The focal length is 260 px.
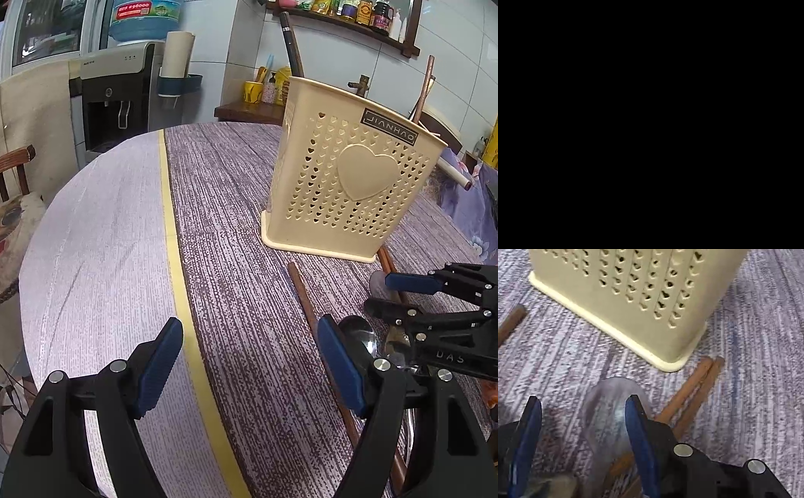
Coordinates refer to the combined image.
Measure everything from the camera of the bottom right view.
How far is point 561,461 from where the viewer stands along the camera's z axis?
0.386ft

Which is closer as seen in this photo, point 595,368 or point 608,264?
point 608,264

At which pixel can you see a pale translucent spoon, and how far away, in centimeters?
[606, 414], 13.6 centimeters

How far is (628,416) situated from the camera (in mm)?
122

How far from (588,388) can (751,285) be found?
0.601 ft

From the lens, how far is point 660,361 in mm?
155

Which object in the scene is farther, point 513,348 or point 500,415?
point 513,348

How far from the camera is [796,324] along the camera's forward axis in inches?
8.46

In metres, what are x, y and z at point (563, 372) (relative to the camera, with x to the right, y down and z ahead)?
(-0.050, 0.000, 0.140)

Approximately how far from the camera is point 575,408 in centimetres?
13.3

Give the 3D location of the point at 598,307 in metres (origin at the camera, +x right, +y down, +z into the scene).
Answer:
(-0.031, -0.040, 0.148)

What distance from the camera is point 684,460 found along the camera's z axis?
0.267 ft

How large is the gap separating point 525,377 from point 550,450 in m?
0.045

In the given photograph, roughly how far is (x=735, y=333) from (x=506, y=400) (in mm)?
165

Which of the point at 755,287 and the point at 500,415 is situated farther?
the point at 755,287

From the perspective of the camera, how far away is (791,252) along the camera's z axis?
296 millimetres

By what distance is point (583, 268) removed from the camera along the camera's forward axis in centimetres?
12.9

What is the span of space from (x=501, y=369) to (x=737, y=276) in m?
0.218
